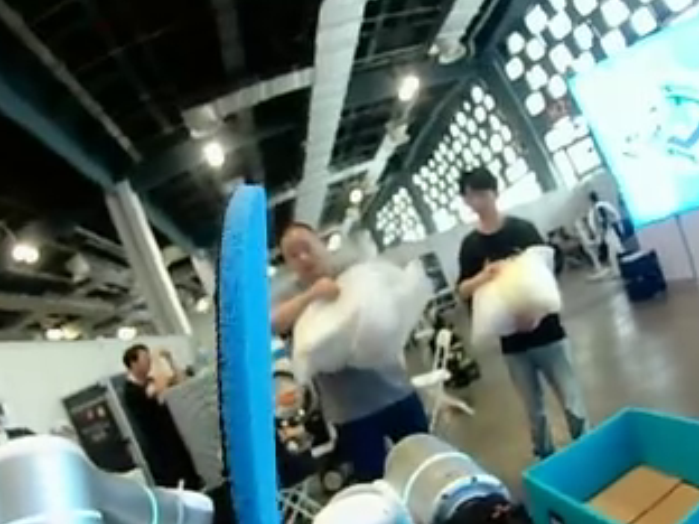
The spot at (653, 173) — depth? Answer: 1.544 m
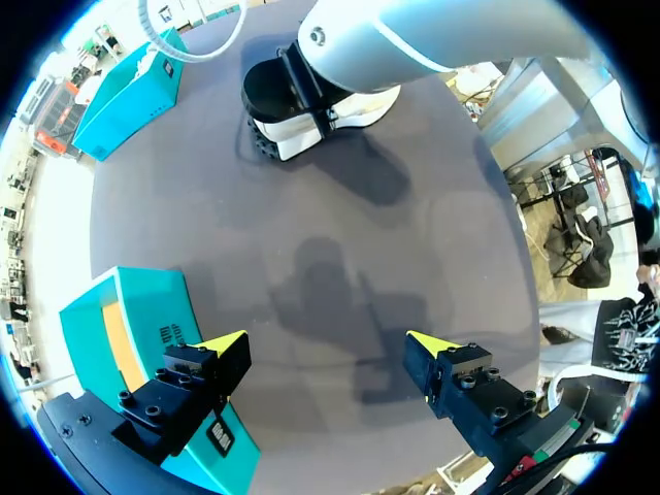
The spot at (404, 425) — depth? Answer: 0.277 m
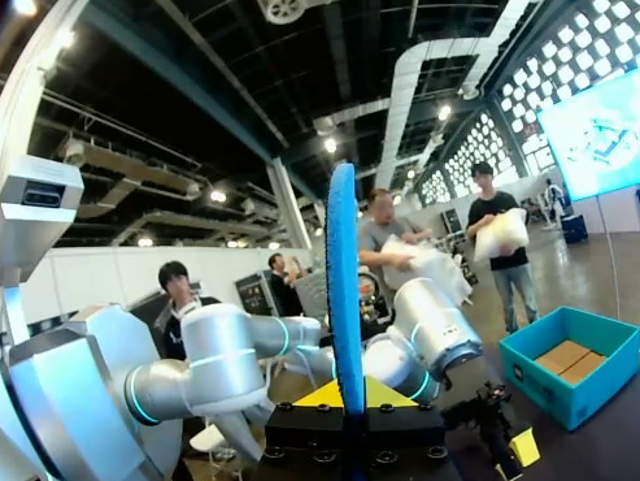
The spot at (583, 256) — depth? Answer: 2.980 m
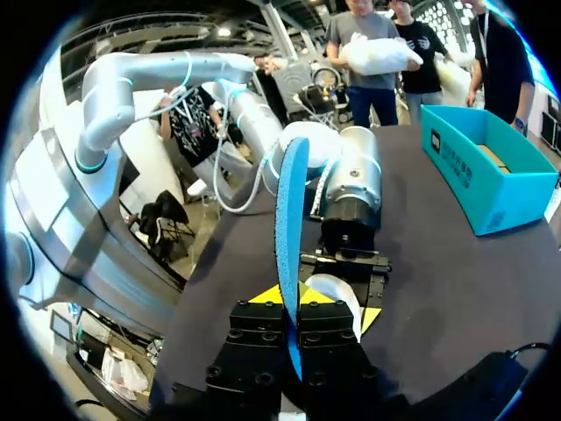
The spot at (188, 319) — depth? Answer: 0.309 m
